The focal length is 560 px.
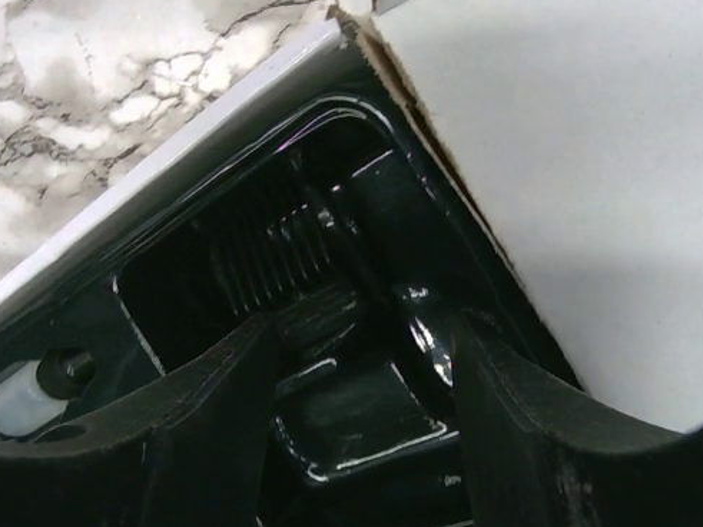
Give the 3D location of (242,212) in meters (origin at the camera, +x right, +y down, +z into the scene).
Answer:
(-0.030, -0.014, 0.158)

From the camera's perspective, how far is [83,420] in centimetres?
8.4

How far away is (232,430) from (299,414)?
65mm

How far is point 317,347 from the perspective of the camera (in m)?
0.159

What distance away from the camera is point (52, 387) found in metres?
0.187

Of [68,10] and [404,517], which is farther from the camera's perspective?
[68,10]

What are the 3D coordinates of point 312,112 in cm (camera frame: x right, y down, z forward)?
(-1.0, -3.8, 14.1)

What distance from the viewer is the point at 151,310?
0.542 feet

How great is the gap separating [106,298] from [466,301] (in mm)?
102

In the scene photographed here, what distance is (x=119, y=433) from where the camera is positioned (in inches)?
2.93

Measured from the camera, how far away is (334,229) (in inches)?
5.86

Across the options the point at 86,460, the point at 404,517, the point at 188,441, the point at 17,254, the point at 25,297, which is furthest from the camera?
the point at 17,254

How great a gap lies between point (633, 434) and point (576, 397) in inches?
0.68

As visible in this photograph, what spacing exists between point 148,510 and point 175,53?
6.67 inches

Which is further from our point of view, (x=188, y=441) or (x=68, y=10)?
(x=68, y=10)

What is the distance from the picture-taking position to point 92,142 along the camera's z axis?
0.223 meters

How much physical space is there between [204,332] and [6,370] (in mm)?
77

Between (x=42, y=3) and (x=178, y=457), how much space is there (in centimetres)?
20.8

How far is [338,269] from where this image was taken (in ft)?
0.498

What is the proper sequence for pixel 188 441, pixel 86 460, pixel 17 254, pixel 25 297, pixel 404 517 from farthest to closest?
pixel 17 254 → pixel 25 297 → pixel 404 517 → pixel 188 441 → pixel 86 460

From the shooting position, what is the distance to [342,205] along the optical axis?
147 millimetres

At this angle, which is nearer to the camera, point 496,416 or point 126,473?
point 126,473

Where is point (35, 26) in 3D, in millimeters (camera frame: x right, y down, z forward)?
(-122, -92, 220)
